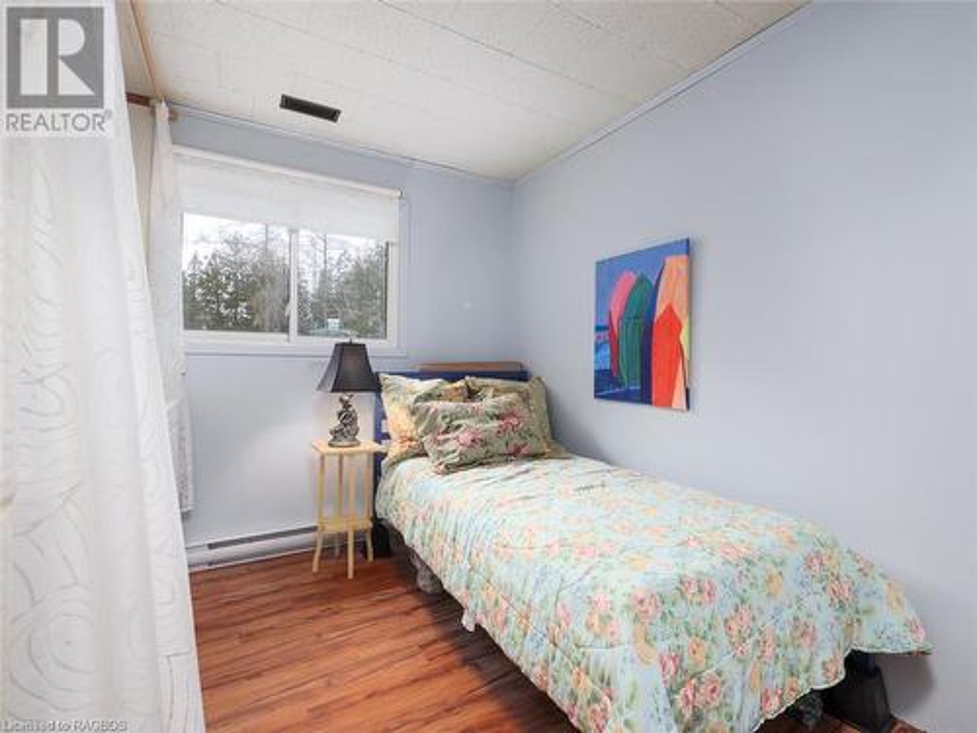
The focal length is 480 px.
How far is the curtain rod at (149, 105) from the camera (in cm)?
236.9
